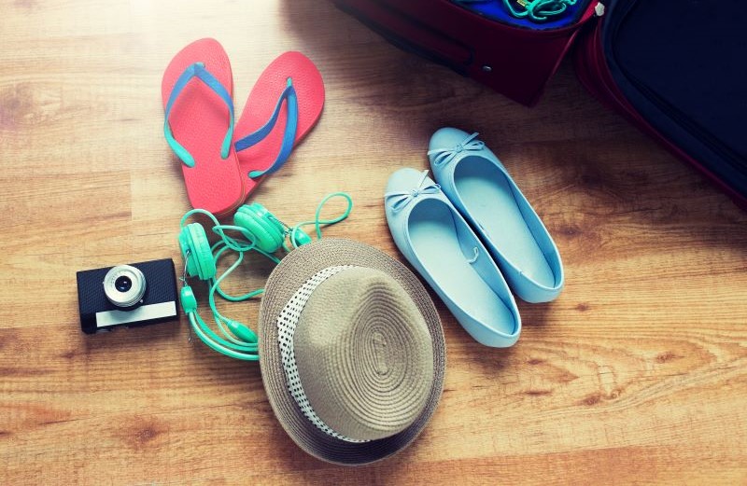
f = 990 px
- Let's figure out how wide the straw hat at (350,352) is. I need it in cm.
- 25.4 cm
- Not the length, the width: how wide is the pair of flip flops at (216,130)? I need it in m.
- 0.216 m
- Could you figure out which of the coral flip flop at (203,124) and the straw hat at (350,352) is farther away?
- the coral flip flop
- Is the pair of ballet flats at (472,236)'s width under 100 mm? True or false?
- false
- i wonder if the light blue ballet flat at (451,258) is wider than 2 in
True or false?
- true
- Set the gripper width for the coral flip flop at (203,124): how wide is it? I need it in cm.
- 9.0 cm
